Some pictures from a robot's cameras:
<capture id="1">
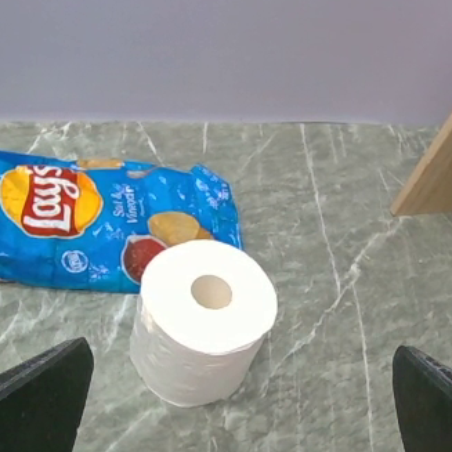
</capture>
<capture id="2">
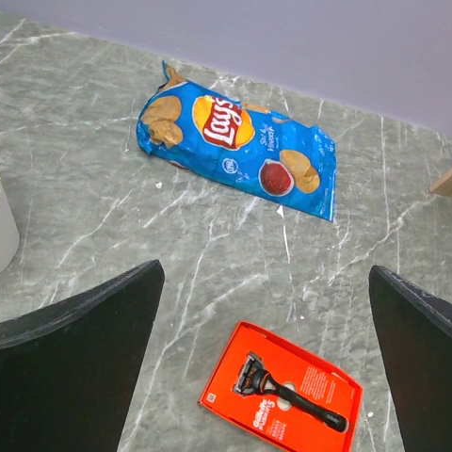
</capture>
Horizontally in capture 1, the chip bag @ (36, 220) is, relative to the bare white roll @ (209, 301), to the left.
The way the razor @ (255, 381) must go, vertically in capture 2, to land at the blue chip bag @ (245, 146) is up.
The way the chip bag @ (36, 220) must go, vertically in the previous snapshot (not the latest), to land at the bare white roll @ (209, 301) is down.
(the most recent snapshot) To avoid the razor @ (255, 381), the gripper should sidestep right.
